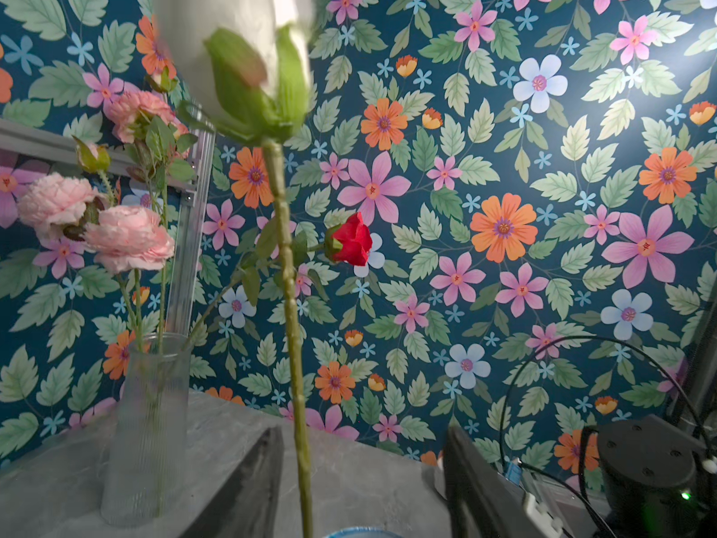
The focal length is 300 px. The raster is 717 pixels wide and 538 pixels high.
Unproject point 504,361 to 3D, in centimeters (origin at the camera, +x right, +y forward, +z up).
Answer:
(29.3, 59.3, -17.4)

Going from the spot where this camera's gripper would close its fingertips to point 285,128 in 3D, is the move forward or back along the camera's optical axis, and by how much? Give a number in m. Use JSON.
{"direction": "back", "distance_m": 0.022}

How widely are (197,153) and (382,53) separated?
16.05 inches

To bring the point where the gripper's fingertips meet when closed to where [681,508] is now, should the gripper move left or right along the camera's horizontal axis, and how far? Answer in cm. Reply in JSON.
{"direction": "right", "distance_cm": 23.2}

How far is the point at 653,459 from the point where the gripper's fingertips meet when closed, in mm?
271

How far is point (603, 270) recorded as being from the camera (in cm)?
54.5

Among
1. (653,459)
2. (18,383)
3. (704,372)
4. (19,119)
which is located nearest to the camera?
(653,459)

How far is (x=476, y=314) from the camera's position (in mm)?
594

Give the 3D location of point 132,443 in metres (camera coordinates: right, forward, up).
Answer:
(-0.273, 0.368, -0.198)

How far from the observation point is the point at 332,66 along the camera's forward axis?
58.8 centimetres

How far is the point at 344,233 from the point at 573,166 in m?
0.462

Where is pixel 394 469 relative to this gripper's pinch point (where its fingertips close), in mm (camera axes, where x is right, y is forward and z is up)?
(63, 443, -286)

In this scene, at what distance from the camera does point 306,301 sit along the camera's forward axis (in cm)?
64.6

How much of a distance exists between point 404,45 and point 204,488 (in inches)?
29.73

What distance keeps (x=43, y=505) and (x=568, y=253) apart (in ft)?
2.776

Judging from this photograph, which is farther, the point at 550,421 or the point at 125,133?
the point at 550,421

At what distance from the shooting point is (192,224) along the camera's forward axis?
2.121 feet

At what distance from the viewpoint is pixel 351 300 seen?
632 mm

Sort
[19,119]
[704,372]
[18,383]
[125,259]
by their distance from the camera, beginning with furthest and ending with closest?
[704,372], [18,383], [19,119], [125,259]

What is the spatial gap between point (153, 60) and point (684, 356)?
3.459ft

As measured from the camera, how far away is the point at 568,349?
0.569m

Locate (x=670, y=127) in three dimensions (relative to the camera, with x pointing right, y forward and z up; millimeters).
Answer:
(535, 505, 227)

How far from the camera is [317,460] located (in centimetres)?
51.8

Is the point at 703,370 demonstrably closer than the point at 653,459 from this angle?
No

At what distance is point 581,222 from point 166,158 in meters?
0.694

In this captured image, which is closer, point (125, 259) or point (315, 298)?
point (125, 259)

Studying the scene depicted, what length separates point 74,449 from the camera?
0.442m
